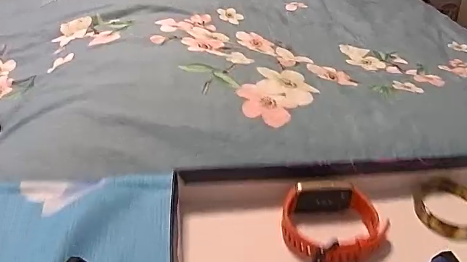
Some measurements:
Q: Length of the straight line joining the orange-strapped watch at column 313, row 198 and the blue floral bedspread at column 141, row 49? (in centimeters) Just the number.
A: 42.1
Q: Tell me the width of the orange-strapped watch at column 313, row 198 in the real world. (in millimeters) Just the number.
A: 69
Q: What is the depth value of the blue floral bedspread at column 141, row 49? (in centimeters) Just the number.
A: 59.9
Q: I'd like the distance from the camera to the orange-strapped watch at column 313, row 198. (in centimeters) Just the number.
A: 28.4
